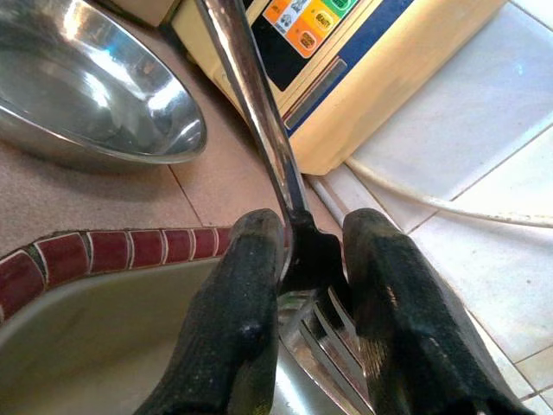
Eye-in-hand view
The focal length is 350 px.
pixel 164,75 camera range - 23.9 cm
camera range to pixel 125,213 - 16.6 cm
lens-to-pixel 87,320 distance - 16.2 cm
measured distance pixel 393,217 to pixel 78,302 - 34.5 cm
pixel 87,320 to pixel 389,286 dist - 15.3 cm
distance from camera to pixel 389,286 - 6.5 cm
